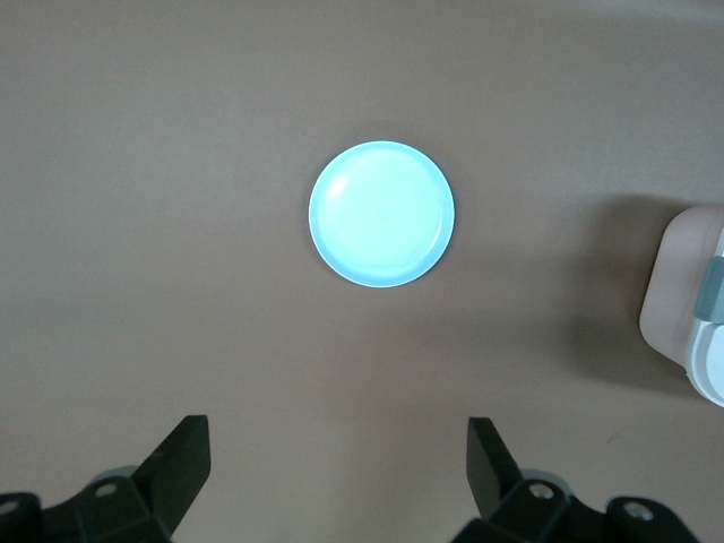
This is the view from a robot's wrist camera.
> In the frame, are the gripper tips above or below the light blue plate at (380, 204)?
In the frame, the gripper tips are below the light blue plate at (380, 204).
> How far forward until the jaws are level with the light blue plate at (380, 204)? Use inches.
Roughly 16.6in.
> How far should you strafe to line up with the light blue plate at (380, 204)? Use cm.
Looks like 2.9cm to the right.
